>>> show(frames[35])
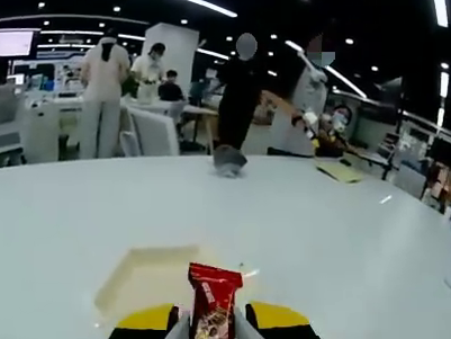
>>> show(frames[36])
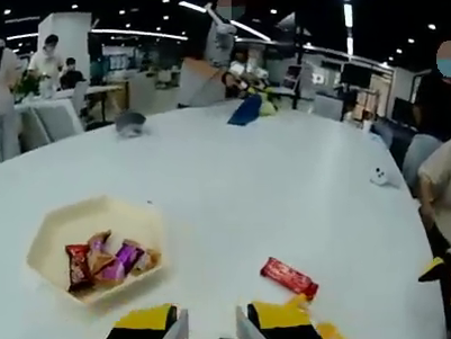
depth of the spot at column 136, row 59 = 489 cm
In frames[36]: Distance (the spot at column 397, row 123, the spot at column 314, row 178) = 337 cm
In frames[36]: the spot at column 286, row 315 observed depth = 8 cm
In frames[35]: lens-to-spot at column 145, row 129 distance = 107 cm
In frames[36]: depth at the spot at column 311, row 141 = 97 cm
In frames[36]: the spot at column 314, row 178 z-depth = 62 cm
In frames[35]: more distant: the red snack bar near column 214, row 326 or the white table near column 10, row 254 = the white table
